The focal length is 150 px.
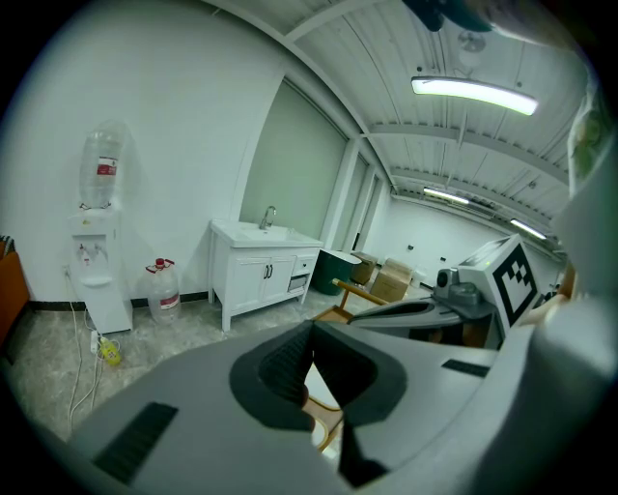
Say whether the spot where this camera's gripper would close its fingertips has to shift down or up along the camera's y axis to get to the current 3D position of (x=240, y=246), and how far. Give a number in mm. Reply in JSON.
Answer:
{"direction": "up", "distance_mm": 67}

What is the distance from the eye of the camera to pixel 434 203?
10.920 feet

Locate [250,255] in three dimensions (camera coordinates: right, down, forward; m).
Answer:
(-0.402, 0.052, 0.971)

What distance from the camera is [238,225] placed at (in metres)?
1.214

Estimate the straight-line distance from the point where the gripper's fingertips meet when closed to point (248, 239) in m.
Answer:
0.918

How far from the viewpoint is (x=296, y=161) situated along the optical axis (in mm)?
1625

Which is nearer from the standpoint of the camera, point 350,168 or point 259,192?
point 259,192

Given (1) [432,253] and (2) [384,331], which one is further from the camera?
(1) [432,253]

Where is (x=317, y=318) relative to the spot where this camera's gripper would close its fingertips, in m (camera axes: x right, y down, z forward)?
(0.028, 0.233, 0.447)

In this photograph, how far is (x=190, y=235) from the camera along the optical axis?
1016 millimetres

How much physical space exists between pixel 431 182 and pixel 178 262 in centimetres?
461.0

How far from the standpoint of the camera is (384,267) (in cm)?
242.2

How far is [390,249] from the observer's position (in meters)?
4.170

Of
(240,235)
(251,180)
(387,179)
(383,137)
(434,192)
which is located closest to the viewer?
(240,235)

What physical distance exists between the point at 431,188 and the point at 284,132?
11.960 feet

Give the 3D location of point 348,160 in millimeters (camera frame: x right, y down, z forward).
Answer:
(676, -1506, 2214)

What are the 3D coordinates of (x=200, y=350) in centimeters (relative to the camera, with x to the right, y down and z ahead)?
(-5.8, 5.5, 5.7)

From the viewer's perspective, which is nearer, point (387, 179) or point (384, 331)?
point (384, 331)

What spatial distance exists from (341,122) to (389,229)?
342.0 centimetres

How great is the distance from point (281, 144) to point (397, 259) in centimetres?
430.8

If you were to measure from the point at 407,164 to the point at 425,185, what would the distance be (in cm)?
81.9

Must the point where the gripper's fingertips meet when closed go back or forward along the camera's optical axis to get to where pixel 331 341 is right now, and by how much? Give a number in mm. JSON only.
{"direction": "back", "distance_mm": 26}

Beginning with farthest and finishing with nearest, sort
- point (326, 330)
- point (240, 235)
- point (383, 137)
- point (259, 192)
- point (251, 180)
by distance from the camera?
point (383, 137) → point (259, 192) → point (251, 180) → point (240, 235) → point (326, 330)

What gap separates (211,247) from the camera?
3.716 feet

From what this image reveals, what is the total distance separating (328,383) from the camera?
81 millimetres

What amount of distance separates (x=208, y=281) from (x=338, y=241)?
7.892 ft

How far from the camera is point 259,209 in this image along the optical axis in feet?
4.879
